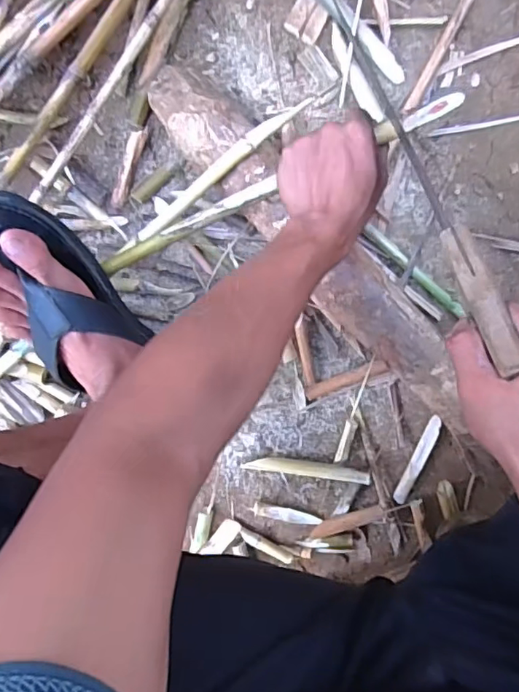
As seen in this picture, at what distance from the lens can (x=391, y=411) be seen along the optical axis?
23.43 inches

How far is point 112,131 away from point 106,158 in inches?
1.08

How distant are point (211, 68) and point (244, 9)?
6.5cm

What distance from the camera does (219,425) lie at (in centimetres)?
32.6

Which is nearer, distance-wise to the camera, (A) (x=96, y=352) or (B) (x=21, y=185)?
(A) (x=96, y=352)

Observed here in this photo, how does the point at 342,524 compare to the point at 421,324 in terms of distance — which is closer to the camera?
the point at 421,324

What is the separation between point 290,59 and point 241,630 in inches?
20.30

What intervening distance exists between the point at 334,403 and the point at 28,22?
45.1cm

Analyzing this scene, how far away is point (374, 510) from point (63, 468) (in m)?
0.436

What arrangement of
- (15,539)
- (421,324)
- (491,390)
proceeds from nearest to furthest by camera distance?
(15,539) < (491,390) < (421,324)

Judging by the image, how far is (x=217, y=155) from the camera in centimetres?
52.2

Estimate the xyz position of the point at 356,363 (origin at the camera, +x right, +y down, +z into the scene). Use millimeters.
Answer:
(106, 19, 588)

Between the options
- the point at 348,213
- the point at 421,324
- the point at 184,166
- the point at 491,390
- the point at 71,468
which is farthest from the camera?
the point at 184,166

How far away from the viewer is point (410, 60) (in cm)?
54.3

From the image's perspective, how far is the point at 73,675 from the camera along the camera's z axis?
0.182 meters

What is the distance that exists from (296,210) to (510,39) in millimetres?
292

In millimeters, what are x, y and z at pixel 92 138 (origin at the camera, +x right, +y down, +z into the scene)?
(-170, -212, 571)

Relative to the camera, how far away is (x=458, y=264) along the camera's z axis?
36.1cm

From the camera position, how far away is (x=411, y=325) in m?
0.518

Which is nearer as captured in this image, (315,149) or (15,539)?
(15,539)

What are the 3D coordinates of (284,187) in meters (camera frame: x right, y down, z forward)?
(0.022, -0.135, 0.468)

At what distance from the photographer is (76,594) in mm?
210

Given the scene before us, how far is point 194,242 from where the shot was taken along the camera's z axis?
56.5 cm
